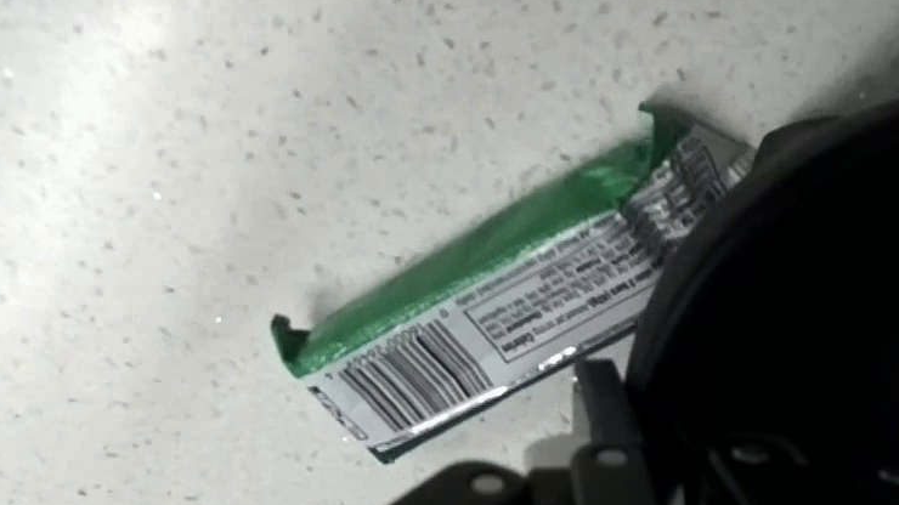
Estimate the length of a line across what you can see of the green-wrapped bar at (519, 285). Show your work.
Real span ≈ 12.6 cm
Endpoints: (318, 402), (753, 151)
Apparent span = sqrt((753 - 318)^2 + (402 - 151)^2) = 502 px
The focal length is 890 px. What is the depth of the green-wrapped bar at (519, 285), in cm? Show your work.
Distance from the camera = focal length * real span / apparent span = 890 * 12.6 / 502 = 22.3 cm
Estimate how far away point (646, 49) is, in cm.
20.2
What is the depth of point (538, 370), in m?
0.221
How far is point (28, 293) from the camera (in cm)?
25.7
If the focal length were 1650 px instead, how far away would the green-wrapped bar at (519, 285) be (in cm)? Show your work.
Distance from the camera = focal length * real span / apparent span = 1650 * 12.6 / 502 = 41.4 cm
